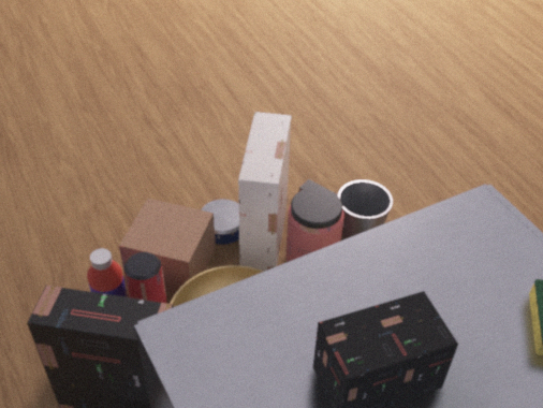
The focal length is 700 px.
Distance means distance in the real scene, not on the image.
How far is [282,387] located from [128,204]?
2.209 feet

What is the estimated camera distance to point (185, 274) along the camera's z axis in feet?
3.624

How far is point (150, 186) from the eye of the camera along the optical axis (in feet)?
4.354

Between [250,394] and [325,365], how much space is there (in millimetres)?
84

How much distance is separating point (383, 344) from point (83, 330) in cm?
38.3

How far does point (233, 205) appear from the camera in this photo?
1245 millimetres

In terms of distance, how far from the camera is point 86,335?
2.776 ft

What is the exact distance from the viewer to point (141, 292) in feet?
3.344

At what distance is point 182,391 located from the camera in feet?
2.290

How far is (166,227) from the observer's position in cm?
113.4

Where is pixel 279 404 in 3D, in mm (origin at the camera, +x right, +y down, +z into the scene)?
(8, 198, 689)

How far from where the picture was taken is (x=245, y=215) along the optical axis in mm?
1080

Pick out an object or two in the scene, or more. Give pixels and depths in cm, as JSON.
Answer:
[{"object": "box", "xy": [264, 190], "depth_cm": 103.8}, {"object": "jar", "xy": [313, 222], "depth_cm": 108.7}]

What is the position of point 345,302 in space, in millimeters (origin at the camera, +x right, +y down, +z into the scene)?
(82, 110, 782)
